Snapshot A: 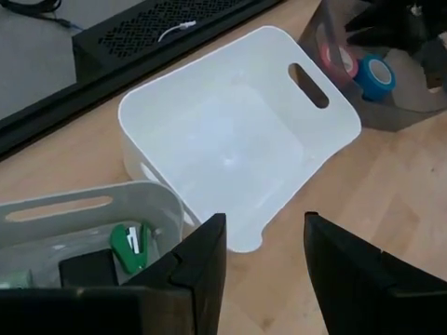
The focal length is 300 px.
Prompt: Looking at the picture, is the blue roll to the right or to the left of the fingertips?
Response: Right

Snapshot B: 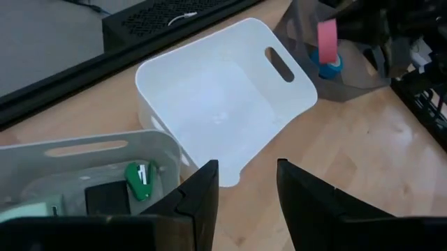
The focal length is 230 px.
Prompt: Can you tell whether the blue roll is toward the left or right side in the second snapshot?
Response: Right

